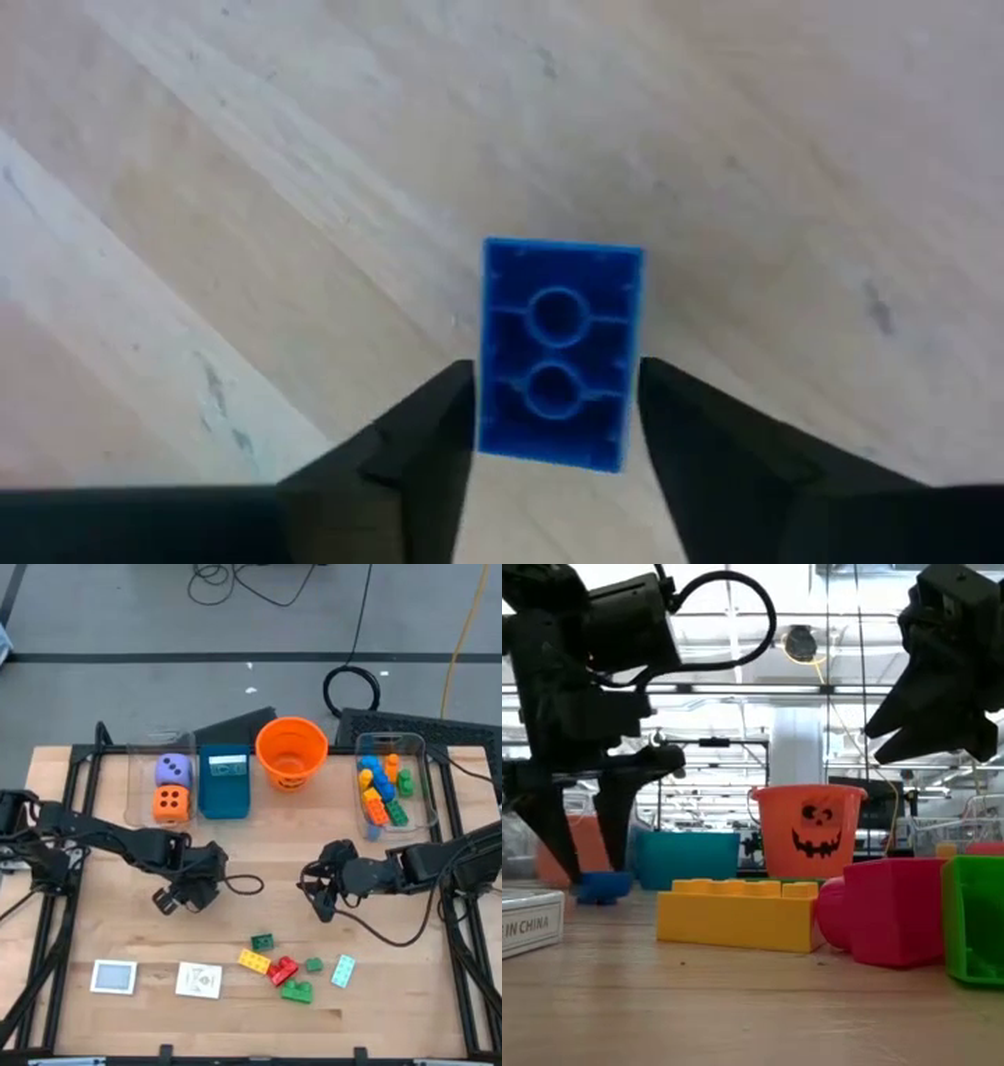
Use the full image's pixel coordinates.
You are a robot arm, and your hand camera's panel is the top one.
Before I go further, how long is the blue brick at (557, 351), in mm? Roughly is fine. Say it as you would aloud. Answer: forty-four millimetres
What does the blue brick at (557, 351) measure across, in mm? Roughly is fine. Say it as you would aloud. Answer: thirty millimetres
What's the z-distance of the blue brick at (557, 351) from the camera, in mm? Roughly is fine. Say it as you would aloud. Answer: one hundred one millimetres
